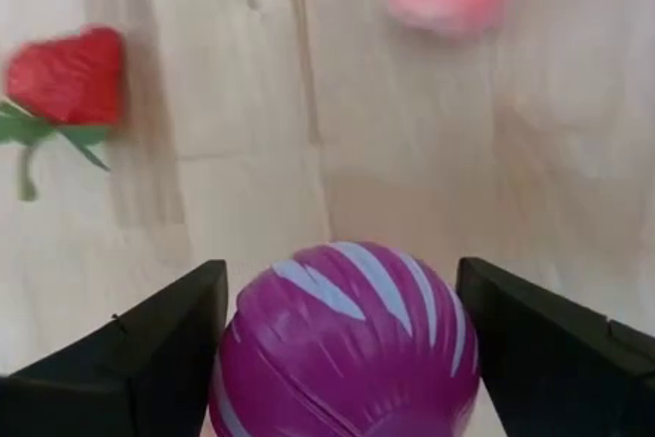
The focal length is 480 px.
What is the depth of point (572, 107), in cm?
11.9
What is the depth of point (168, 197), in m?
0.16
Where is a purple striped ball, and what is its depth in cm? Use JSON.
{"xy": [344, 381], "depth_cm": 7.3}
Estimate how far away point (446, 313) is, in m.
0.08
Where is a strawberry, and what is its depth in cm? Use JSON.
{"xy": [64, 70], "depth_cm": 13.3}
